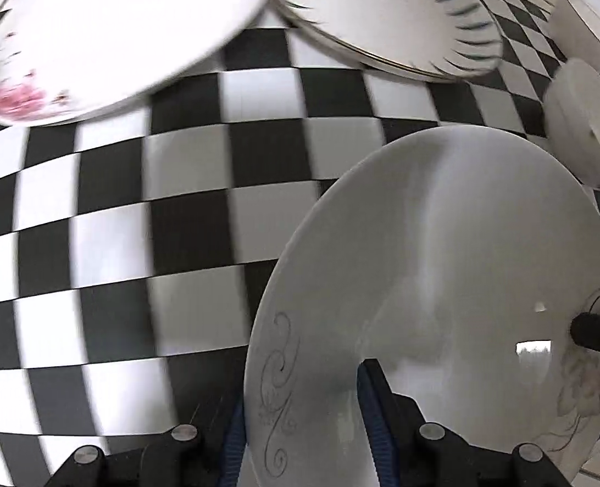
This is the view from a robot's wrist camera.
Prompt: If I'm looking through this camera, how far away is the white plate at pixel 439,286?
A. 26.9 cm
B. 13.5 cm
Response: B

Prompt: distance camera the checkered worktop at pixel 171,214
A. 15.4 cm
B. 24.0 cm
Response: A

Prompt: Would the spot at 565,350 be more than 6 cm from the camera in this shot?
A. No
B. Yes
Response: B

Prompt: Tell which is farther away: the spot at 204,463 or the spot at 287,170.
A. the spot at 204,463
B. the spot at 287,170
Response: B

Prompt: Give me the range from the camera to the spot at 102,26.
A. 17.0 cm
B. 8.2 cm
Response: A

Prompt: Please compare the spot at 546,232 and the spot at 440,49 and say which is nearer to the camera.
A. the spot at 440,49
B. the spot at 546,232
Response: B

Prompt: How much distance separates the camera from the spot at 406,337?
A. 6.2 cm
B. 13.2 cm
Response: B

Prompt: Estimate, in the real 3D scene, the distance from the checkered worktop at pixel 171,214 to the spot at 204,463.
A. 3.7 cm
B. 6.6 cm
C. 2.0 cm
D. 11.8 cm
Response: D

